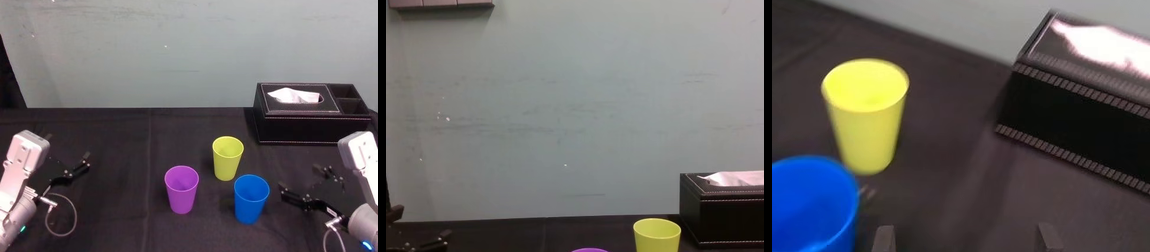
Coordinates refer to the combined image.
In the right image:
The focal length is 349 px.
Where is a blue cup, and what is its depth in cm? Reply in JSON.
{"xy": [794, 223], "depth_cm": 23.0}
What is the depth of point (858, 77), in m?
0.296
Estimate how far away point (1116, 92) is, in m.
0.282
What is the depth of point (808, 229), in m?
0.240
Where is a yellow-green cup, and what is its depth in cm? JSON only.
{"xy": [867, 113], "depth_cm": 24.9}
